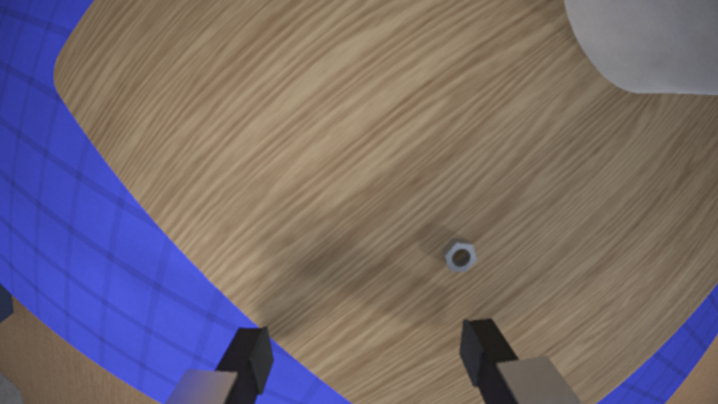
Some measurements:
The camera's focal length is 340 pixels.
Input: how much sideways and how much vertical for the gripper to target the nut located at (464,260)
Use centimeters. Count right and up as positive.
Output: 4.4, 3.8
Input: how much sideways and how much vertical for the gripper to target point (297,252)
Use centimeters. Use signs: + is right and up.
Output: -3.0, 4.2
Input: how much sideways and how much vertical for the gripper to target point (622,324)
Use centimeters. Positive means right and up.
Output: 16.4, -1.1
Input: how much sideways and how much vertical for the gripper to target point (379,137)
Use centimeters. Positive means right and up.
Output: 0.5, 9.0
Input: Distance of the nut located at (464,260) from the lens? Use centimeters.
Output: 14.3
Input: I need the approach-axis distance from the fingertips to point (297,252). Use centimeters.
Output: 0.8
